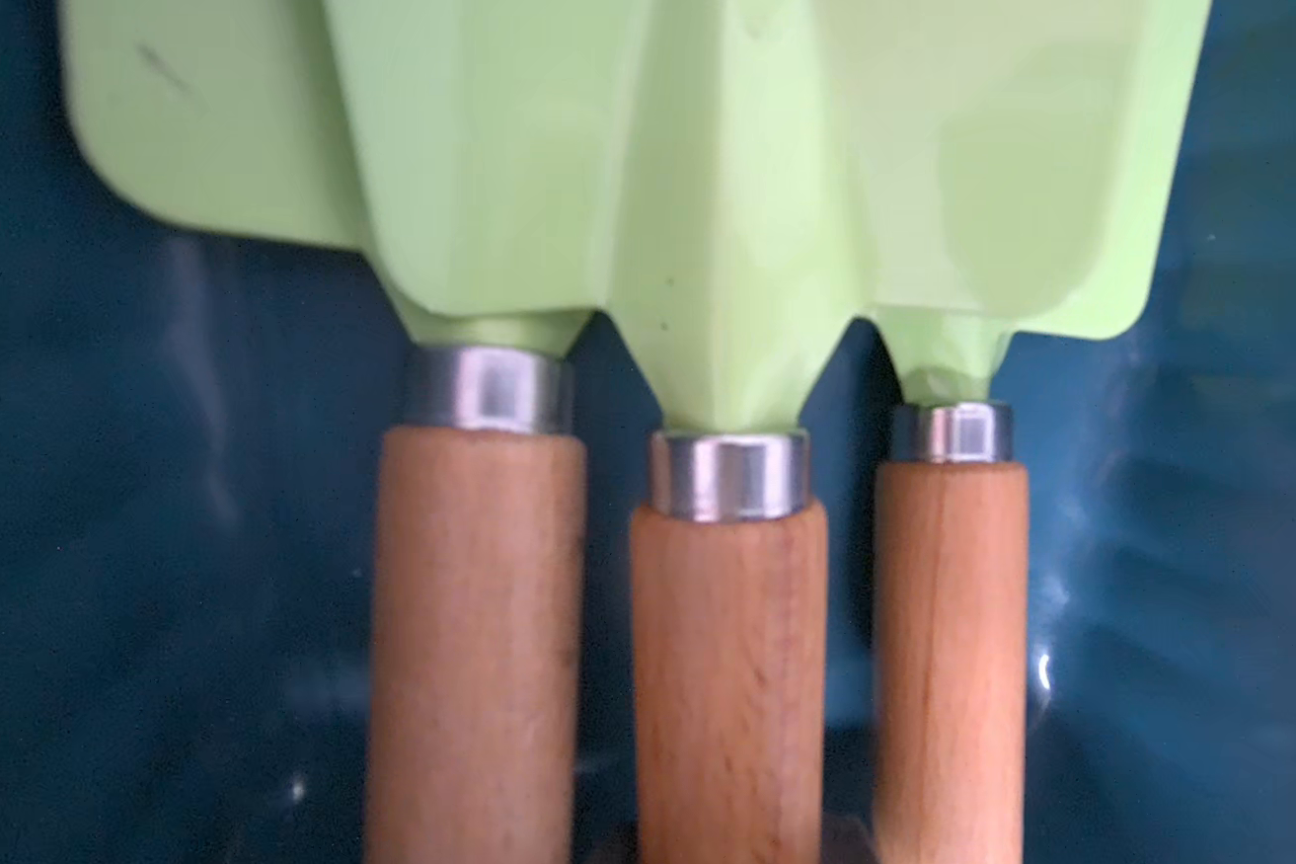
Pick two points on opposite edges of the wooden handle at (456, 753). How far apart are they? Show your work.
True size ≈ 2.0 cm
Edge pixels: (368, 750), (572, 757)
Size in pixels = sqrt((572 - 368)^2 + (757 - 750)^2) = 204 px
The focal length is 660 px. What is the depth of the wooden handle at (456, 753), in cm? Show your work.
Distance from the camera = focal length * true size / size in pixels = 660 * 2.0 / 204 = 6.5 cm
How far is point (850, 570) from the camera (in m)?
0.109
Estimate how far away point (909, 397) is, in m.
0.096
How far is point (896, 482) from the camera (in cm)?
9.3
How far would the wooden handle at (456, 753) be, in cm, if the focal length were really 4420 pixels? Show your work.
Distance from the camera = focal length * true size / size in pixels = 4420 * 2.0 / 204 = 43.3 cm
